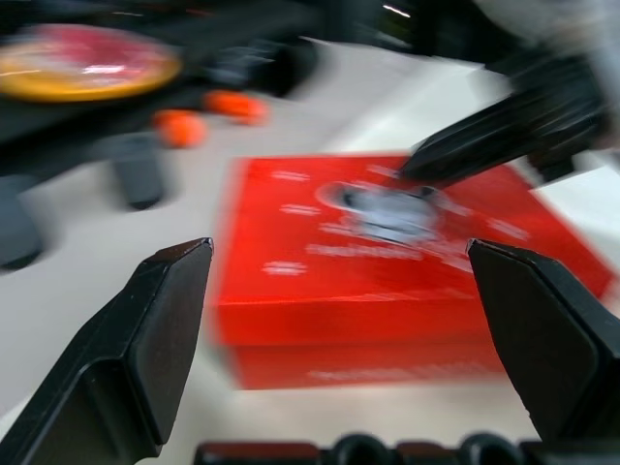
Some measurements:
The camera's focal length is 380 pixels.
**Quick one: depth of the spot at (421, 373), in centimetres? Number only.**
22.0

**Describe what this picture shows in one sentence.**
A red box with white printing sits on a pale surface between two black gripper jaws, with another black gripper reaching over it and blurry objects in the background.

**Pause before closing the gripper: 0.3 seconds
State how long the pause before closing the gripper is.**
0.3 seconds

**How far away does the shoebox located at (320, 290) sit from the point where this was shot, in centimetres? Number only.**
17.9

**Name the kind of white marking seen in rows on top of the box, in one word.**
Text

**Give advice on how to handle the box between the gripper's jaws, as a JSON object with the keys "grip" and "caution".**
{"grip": "hold it by opposite sides with even, gentle pressure", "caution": "avoid crushing the sides or letting the lid slip off"}

